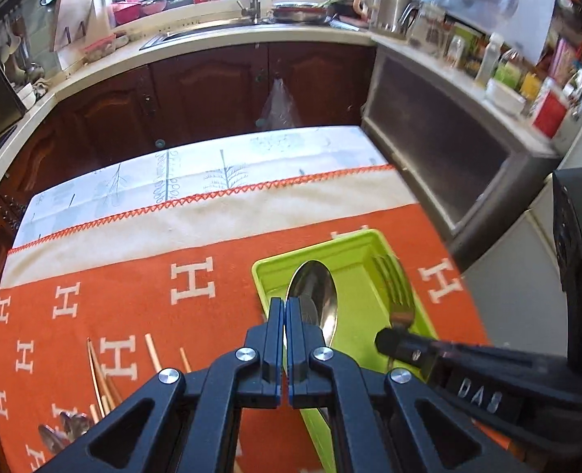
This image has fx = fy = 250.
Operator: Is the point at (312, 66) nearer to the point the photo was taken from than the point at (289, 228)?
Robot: no
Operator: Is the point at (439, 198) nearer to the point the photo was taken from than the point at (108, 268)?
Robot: no
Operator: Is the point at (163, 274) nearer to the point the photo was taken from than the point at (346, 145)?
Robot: yes
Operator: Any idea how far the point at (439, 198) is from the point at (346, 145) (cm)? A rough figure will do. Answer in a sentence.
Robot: I'd say 42 cm.
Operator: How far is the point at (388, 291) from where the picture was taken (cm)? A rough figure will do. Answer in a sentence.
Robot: It's about 21 cm away.
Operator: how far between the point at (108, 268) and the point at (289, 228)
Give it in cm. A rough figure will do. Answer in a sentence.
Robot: The distance is about 21 cm.
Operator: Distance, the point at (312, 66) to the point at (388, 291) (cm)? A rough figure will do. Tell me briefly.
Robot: Somewhere around 79 cm.
